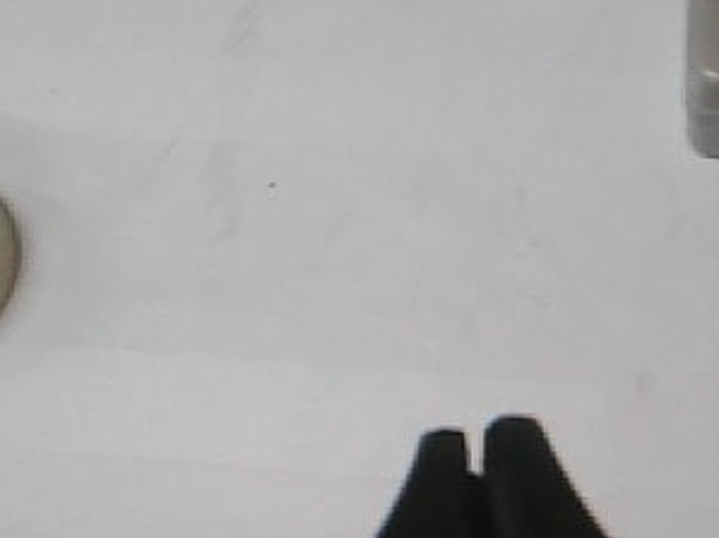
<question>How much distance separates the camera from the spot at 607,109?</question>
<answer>34.8 cm</answer>
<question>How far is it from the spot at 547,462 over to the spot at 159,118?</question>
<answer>28.9 cm</answer>
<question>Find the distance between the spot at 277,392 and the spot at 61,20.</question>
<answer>14.6 cm</answer>
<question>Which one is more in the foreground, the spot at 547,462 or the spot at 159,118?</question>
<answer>the spot at 547,462</answer>
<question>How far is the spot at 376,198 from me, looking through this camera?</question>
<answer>35.2 cm</answer>
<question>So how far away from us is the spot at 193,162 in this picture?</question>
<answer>36.7 cm</answer>
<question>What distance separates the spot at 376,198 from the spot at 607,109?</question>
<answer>7.4 cm</answer>
